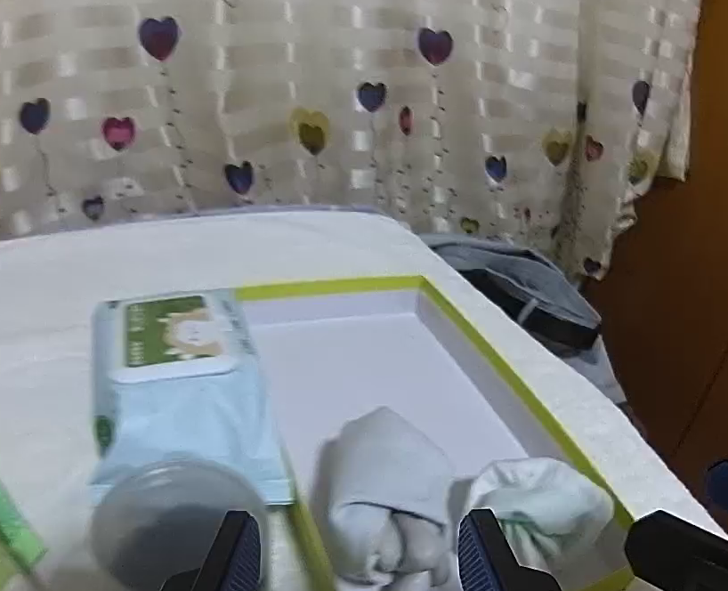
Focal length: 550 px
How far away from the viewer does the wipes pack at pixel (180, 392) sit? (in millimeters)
237 millimeters.

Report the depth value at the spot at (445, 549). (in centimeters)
20.8 centimeters.

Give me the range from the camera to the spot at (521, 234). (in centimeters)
101.2 centimeters.

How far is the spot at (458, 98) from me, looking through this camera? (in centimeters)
88.4 centimeters.

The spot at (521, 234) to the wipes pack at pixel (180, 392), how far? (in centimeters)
87.8 centimeters.

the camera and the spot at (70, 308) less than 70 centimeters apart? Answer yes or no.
Yes.

